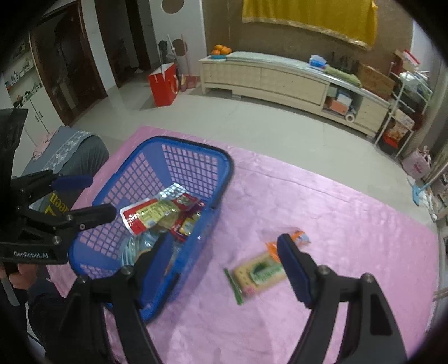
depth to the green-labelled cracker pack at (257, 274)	25 centimeters
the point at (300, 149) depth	101 centimeters
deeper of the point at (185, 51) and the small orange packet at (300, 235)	the point at (185, 51)
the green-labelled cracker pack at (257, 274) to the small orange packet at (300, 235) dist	11 centimeters
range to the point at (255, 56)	109 centimeters
